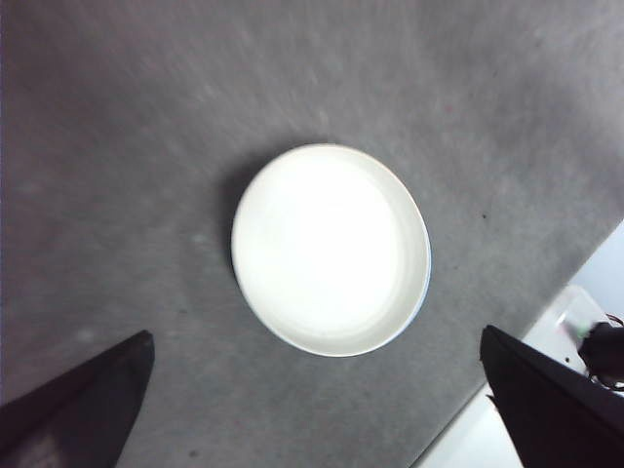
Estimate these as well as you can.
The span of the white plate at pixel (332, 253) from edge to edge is 20 centimeters.
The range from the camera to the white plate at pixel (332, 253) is 44 centimeters.
